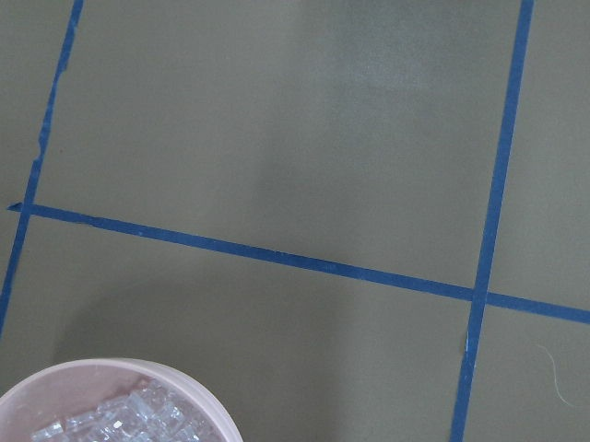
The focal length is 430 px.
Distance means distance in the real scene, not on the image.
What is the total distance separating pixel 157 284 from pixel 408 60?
29.1 cm

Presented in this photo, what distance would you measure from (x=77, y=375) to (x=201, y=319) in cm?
10.0

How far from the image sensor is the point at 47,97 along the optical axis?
399 mm

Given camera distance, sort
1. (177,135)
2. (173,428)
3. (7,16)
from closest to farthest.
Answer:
(173,428) < (177,135) < (7,16)

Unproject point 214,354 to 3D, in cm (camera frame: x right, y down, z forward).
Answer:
(-6.9, 11.3, 35.9)

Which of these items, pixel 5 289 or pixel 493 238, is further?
pixel 5 289

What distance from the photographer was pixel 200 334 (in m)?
0.362

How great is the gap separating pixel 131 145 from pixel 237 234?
0.127 meters

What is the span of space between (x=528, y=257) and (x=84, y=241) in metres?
0.377

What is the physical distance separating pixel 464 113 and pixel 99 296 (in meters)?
0.351

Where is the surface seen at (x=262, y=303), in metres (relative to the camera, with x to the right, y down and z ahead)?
(-0.029, 0.071, 0.359)

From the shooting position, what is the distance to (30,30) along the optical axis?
40.8 centimetres

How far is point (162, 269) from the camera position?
371 mm

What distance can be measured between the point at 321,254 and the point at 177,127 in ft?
0.562

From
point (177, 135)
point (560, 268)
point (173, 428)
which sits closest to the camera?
point (173, 428)

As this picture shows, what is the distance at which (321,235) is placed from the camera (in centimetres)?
35.9

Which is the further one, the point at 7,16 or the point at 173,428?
the point at 7,16

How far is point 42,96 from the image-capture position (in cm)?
39.9

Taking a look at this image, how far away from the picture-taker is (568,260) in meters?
0.337

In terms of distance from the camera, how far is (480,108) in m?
0.356

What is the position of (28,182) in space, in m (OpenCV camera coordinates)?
(-0.247, -0.034, 0.392)

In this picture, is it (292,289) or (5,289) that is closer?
(292,289)

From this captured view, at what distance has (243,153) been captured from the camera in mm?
373
